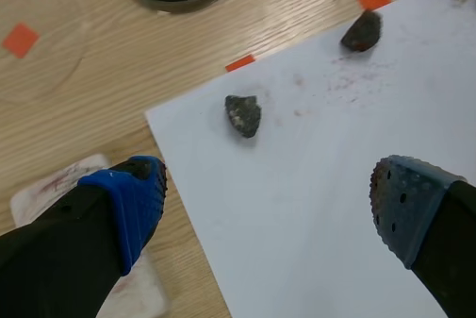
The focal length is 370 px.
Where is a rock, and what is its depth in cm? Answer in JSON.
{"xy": [244, 112], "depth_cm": 22.3}
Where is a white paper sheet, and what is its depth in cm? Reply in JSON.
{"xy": [330, 314], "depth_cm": 21.7}
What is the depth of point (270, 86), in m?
0.245
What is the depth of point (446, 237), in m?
0.092
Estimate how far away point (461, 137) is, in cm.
23.4
